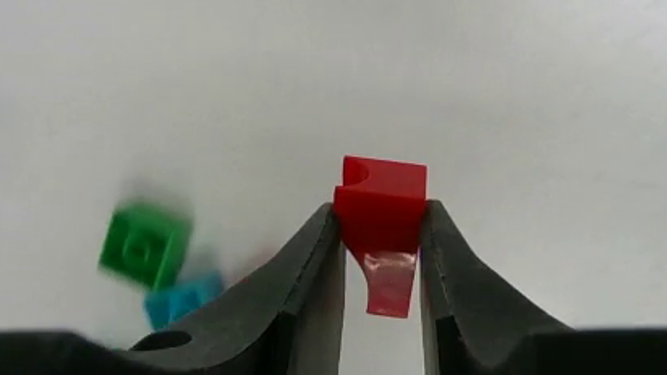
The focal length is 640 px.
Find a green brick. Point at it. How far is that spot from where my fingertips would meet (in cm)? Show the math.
Where the fingertips would meet: pixel (383, 215), depth ≈ 14.9 cm
Green brick: pixel (146, 241), depth ≈ 30.6 cm
Forward = object depth − fingertip depth = 30.6 − 14.9 = 15.7 cm
Right of the fingertips ≈ -11.9 cm
Down from the fingertips ≈ 3.3 cm
Distance = √(forward² + right² + down²) = √(15.7² + (-11.9)² + 3.3²) = 20.0 cm
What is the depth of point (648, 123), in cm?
27.5
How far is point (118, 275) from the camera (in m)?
0.301
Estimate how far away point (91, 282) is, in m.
0.328
